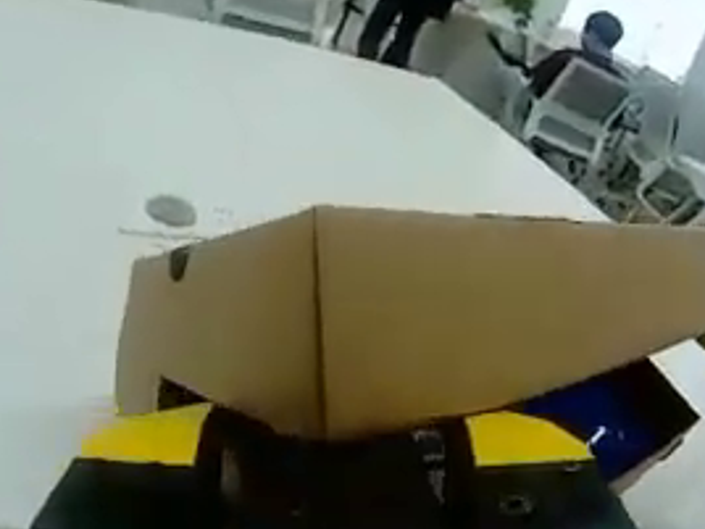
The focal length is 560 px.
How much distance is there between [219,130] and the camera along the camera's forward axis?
563mm

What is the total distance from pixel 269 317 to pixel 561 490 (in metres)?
0.063

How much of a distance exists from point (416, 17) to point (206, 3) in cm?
132.4

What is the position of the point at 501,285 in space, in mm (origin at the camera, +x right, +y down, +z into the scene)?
(31, 5, 113)

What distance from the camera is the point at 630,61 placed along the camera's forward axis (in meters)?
4.473

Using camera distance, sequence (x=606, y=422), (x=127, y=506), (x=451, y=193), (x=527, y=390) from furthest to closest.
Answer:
(x=451, y=193), (x=606, y=422), (x=527, y=390), (x=127, y=506)

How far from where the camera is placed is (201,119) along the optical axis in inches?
22.19

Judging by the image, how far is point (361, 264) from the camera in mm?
99

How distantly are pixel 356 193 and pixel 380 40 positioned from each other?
2.855 metres

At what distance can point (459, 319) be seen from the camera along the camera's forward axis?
0.106 meters

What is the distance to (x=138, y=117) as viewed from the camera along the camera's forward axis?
20.31 inches

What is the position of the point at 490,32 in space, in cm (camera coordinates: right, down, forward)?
(98.3, -157.5, 353.7)

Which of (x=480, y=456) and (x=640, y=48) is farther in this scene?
(x=640, y=48)

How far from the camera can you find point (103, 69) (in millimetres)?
574

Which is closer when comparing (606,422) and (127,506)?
(127,506)

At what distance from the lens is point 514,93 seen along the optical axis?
3307mm

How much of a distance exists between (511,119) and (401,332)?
331.9 cm
